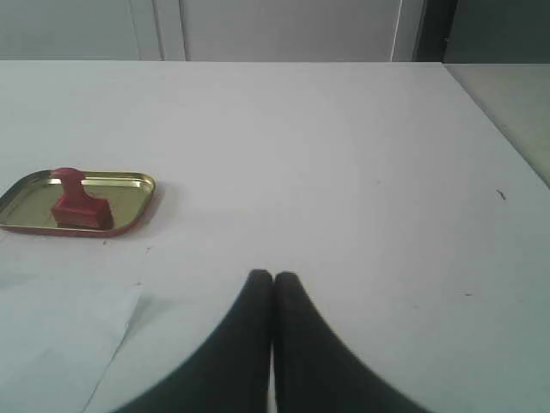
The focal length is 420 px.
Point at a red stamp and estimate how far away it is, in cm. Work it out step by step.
Position in the image: (77, 200)
Opposite edges: (82, 172), (82, 228)
Size in pixels = 228 − 172 = 56 px
True size ≈ 5.1 cm
Distance from the camera = focal length × true size ÷ size in pixels = 420 × 5.1 ÷ 56 = 38.2 cm
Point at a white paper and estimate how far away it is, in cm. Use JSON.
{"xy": [51, 345], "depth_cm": 28.9}
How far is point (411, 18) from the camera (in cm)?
82.1
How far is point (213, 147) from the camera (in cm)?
48.8
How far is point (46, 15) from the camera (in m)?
0.820
